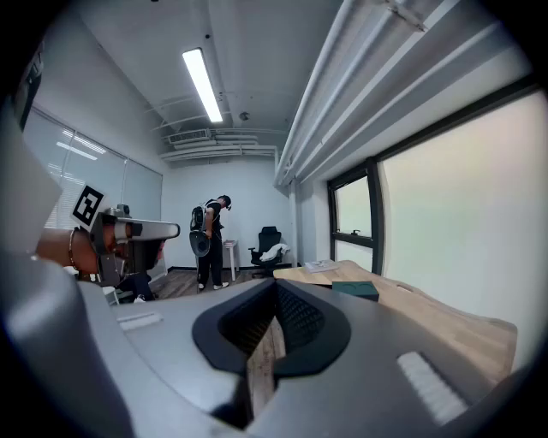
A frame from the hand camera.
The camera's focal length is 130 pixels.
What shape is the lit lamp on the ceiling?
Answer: It is a long, narrow rectangle.
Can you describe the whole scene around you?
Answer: You are in a white-walled room with exposed pipes along the ceiling, a dark-framed window on the right and glass panels on the left. A person in dark clothes and a cap stands near the far wall, close to a black office chair, and someone's arm is visible on the left beside a device with a black-and-white square marker. A light wooden table with a dark green object on it is on the right, and your gripper fills the foreground.
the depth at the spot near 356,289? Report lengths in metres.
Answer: Approx. 0.58 m
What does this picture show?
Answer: It shows a wide-angle view past a grey and black gripper into an office-like room with a person standing at the back, a black chair and a wooden table by the window.
